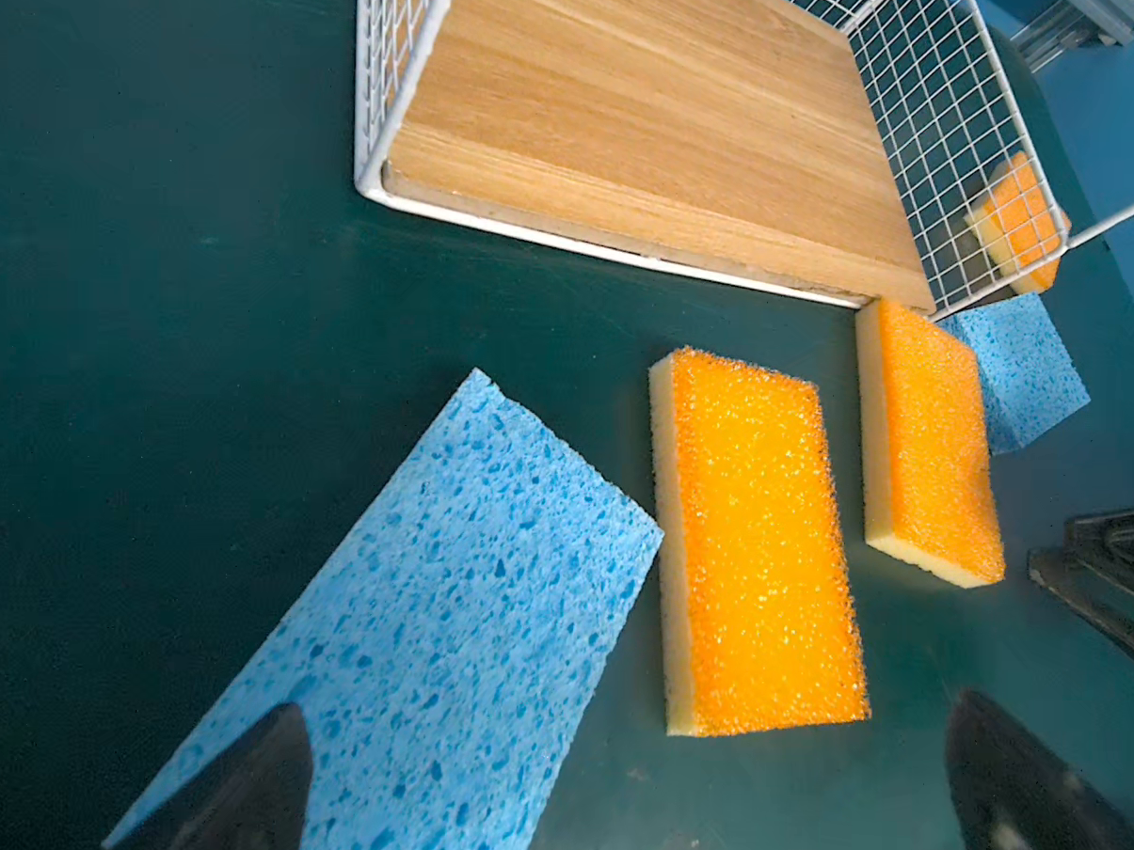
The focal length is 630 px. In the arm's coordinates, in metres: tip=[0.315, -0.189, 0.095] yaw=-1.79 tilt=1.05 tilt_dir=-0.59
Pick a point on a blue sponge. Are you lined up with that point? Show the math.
Blue sponge: at (441, 616)
Going straight down, the gripper lands at: (455, 729)
Offset right in the image ~ -0.007 m
Offset up in the image ~ 0.022 m
Image right, in the arm's axes = (cos(yaw), sin(yaw)) = (cos(-1.79), sin(-1.79)) = (-0.217, -0.976)
Image up, in the arm's axes = (-sin(yaw), cos(yaw)) = (0.976, -0.217)
Move = offset right * image right + offset up * image up = -0.007 * (-0.217, -0.976) + 0.022 * (0.976, -0.217) = (0.023, 0.002) m
Goal = tip + move = (0.315, -0.189) + (0.023, 0.002) = (0.338, -0.187) m
Distance to move = sqrt(0.023**2 + 0.002**2) = 0.023 m
Lined up (within 0.02 m)? 0.023 >= 0.02, so no
